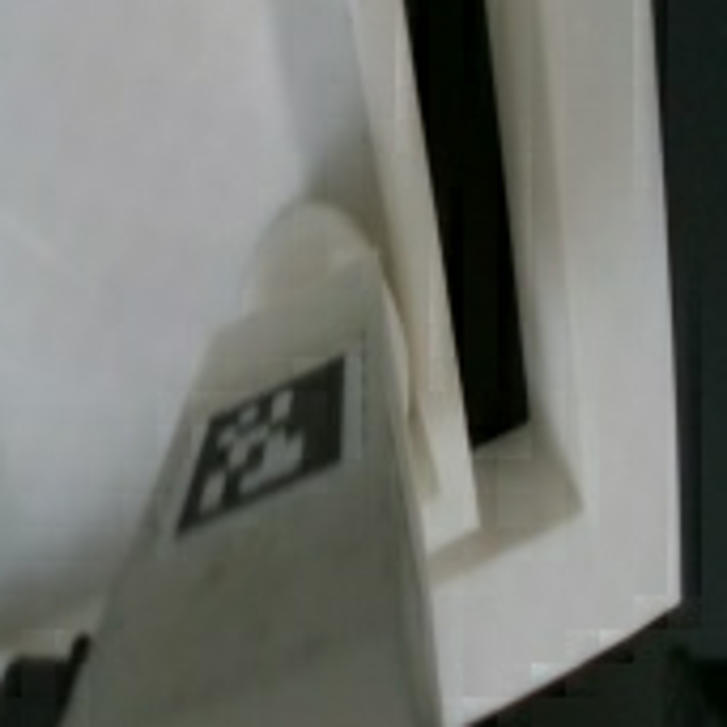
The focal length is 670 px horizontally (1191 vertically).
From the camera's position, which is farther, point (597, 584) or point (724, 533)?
point (724, 533)

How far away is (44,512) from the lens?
0.148m

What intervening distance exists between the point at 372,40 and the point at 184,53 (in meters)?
0.040

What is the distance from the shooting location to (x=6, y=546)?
148 mm

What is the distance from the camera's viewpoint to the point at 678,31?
0.157 metres

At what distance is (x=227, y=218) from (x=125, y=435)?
3.6 centimetres

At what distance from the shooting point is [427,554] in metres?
0.144

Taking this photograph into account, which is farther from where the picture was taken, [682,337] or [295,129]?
[682,337]

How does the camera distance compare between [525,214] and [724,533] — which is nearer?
[525,214]

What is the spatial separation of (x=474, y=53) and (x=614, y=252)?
0.040m

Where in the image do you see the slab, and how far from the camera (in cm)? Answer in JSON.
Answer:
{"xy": [65, 138], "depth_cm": 13.7}

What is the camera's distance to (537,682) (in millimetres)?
147

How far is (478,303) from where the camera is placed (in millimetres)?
160

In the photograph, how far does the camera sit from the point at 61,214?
0.139 metres

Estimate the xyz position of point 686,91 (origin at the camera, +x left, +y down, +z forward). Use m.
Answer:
(-0.075, -0.036, 0.160)

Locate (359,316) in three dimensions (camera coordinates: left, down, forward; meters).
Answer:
(0.001, -0.004, 0.100)

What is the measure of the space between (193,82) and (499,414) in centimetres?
8.4

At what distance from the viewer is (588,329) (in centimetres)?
13.4
